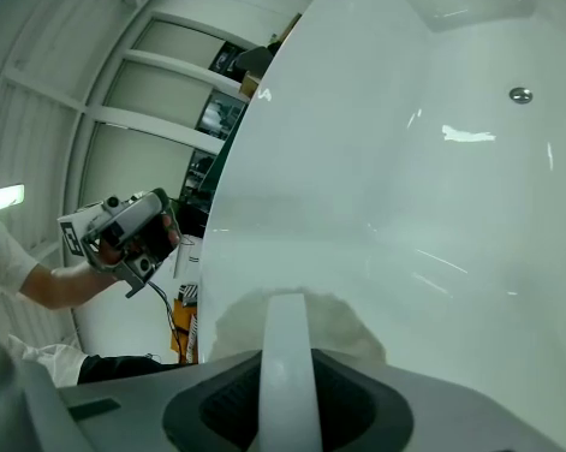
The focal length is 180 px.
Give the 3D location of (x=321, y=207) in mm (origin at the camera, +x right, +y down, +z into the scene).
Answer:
(109, -55, 517)

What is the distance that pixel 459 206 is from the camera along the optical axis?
31.4 cm

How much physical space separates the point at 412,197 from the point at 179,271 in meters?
2.381

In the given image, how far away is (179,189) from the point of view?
2458 millimetres

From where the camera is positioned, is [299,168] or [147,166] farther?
[147,166]

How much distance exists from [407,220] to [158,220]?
539mm

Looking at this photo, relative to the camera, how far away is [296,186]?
0.510 m

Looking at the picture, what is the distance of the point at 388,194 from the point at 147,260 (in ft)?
1.951

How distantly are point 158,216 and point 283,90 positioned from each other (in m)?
0.452

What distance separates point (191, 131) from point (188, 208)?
1.156 meters

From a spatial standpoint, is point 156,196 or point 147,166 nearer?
point 156,196

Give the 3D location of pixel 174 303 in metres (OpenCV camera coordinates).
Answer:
(-1.483, 0.992, 2.124)

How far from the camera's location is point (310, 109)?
487 millimetres

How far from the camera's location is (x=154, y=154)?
7.262ft

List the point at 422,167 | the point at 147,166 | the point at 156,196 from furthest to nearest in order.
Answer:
the point at 147,166, the point at 422,167, the point at 156,196

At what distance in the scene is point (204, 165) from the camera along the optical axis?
2552mm

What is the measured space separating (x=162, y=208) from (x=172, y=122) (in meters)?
2.816

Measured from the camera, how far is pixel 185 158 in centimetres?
238.7

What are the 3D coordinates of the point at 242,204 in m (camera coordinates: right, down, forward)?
(-0.111, -0.058, 0.495)

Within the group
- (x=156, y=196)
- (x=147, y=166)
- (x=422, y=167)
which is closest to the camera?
(x=156, y=196)

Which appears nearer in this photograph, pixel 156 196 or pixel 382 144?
pixel 156 196

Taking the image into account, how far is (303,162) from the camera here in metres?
0.505

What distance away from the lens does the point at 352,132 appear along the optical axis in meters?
0.504
